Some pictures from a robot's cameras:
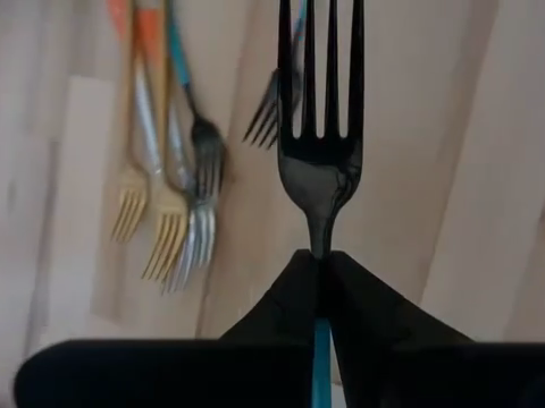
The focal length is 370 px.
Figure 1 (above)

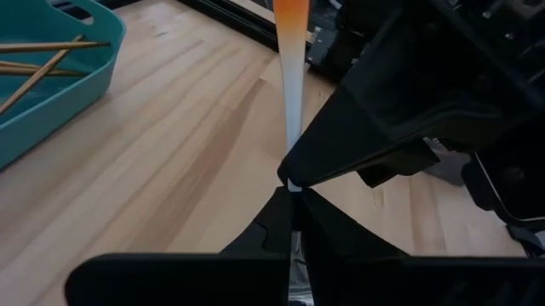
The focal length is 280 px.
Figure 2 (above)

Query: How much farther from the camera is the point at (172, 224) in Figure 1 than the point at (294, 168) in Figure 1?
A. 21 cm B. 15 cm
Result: B.
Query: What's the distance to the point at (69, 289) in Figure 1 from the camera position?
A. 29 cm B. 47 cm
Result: A.
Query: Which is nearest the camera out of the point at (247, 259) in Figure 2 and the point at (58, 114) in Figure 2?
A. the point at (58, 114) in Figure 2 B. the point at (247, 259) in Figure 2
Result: B.
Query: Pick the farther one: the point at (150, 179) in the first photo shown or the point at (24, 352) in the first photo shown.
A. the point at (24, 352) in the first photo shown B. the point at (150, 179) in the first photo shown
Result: A.
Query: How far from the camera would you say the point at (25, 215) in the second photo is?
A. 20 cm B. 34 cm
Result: A.
